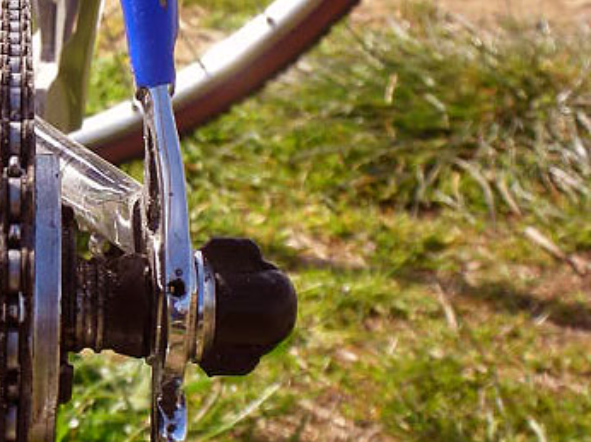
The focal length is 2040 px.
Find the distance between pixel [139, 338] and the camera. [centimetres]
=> Its depth is about 40.7 centimetres.
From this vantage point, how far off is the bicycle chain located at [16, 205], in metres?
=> Depth: 0.383 metres.
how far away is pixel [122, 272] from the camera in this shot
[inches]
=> 16.1 inches, roughly.
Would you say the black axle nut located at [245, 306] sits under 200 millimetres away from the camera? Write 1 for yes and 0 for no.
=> 0
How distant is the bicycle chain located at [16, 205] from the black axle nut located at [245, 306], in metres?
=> Best guess: 0.057 metres.
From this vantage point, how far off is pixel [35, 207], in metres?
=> Approximately 0.382 metres.
